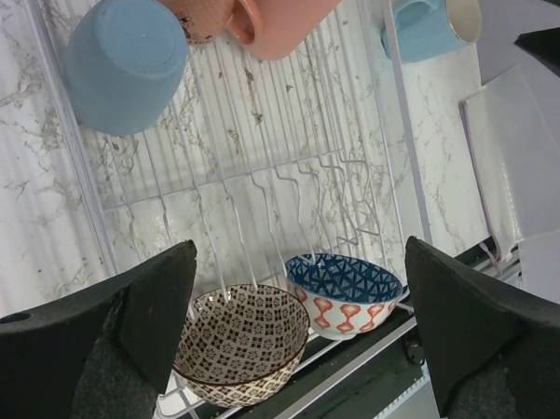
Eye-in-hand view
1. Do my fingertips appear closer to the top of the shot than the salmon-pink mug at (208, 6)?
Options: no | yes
no
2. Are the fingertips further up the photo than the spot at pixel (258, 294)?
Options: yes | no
yes
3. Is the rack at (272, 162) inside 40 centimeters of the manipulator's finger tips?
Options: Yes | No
Yes
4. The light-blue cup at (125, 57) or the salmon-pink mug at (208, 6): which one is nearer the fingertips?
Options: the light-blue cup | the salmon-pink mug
the light-blue cup
